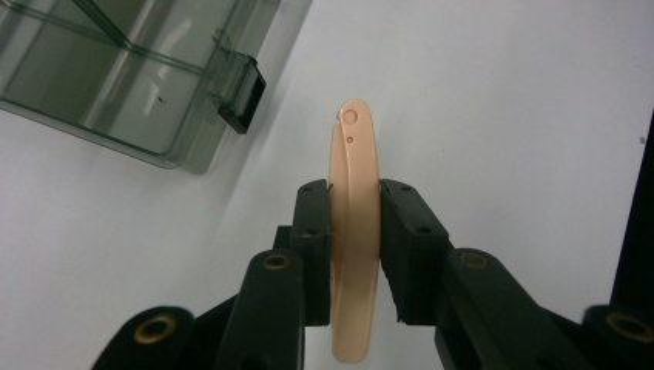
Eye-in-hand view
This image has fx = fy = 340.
point (358, 228) / the clip seen at (355, 232) distance:
1 mm
depth offset point (184, 104) relative to the clip seen at (355, 232):
70 mm
foreground pick, point (91, 309) vs point (488, 121):
point (91, 309)
